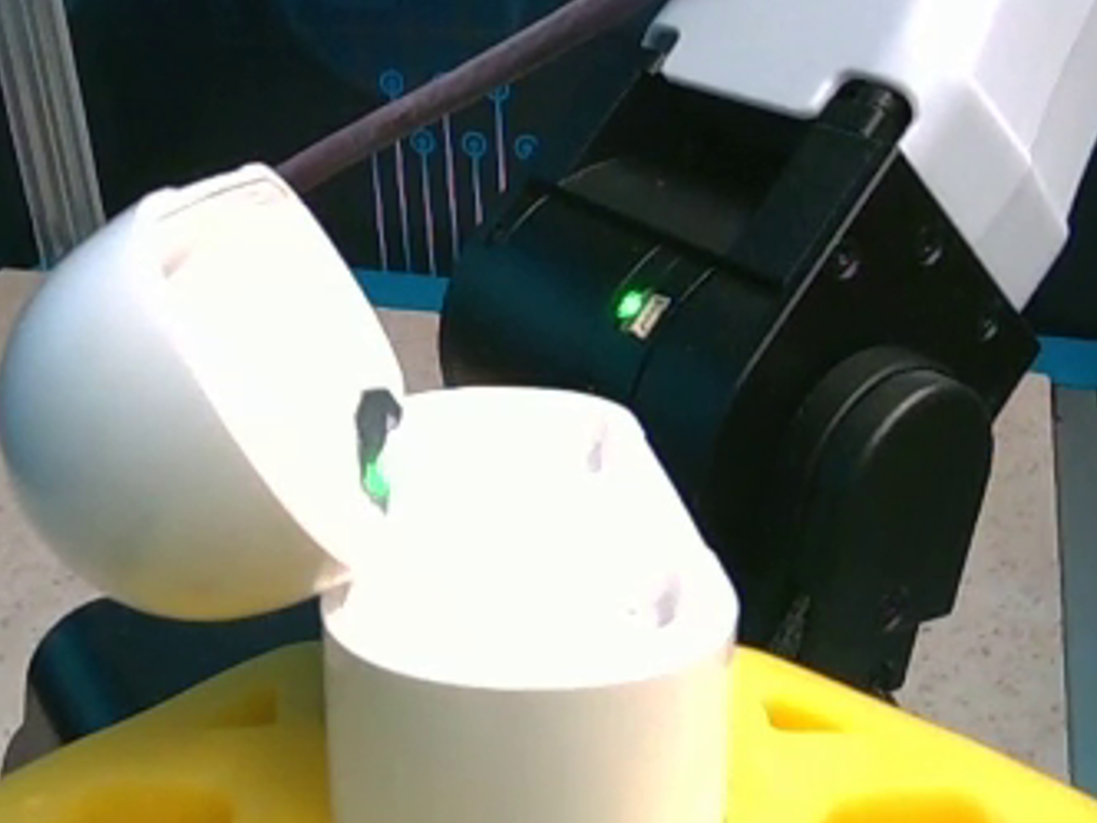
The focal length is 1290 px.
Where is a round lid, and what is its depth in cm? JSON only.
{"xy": [196, 388], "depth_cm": 6.7}
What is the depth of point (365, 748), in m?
0.062
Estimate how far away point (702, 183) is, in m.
0.196
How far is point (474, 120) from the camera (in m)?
0.832
